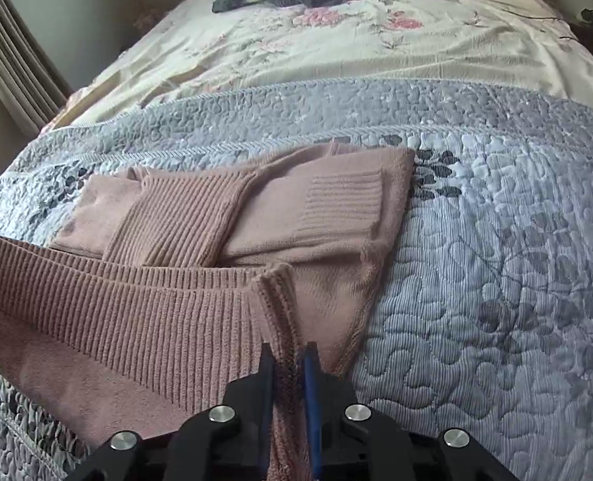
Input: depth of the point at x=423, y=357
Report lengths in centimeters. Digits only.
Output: 20.2
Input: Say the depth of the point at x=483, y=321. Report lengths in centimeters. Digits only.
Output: 20.5
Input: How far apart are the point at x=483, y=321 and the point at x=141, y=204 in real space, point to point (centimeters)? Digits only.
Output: 40.3
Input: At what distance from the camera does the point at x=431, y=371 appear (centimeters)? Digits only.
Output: 19.5
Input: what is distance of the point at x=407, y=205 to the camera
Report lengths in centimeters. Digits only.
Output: 30.1
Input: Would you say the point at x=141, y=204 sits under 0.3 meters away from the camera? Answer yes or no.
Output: no
